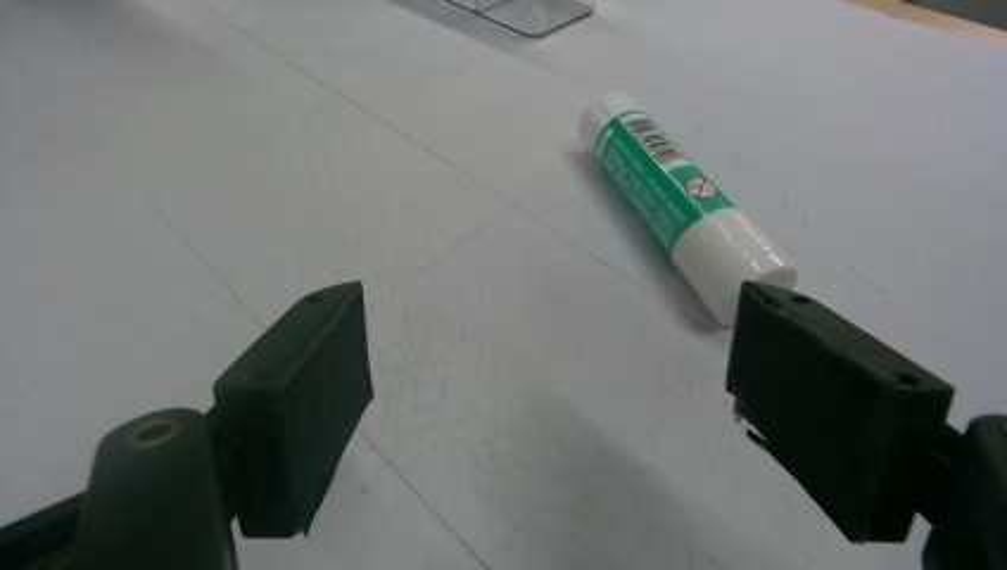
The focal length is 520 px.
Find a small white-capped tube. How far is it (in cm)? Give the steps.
Position in the image: (723, 252)
Edge pixels: (650, 230), (708, 180)
Apparent size = sqrt((708 - 650)^2 + (230 - 180)^2) = 77 px
Actual size: about 2.3 cm
Depth = focal length * actual size / apparent size = 520 * 2.3 / 77 = 15.5 cm
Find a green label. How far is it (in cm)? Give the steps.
Position in the image: (668, 191)
Edge pixels: (628, 197), (682, 155)
Apparent size = sqrt((682 - 628)^2 + (197 - 155)^2) = 68 px
Actual size: about 2.2 cm
Depth = focal length * actual size / apparent size = 520 * 2.2 / 68 = 16.8 cm
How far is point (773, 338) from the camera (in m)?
0.08
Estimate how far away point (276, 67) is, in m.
0.25
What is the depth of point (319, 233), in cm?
17.7
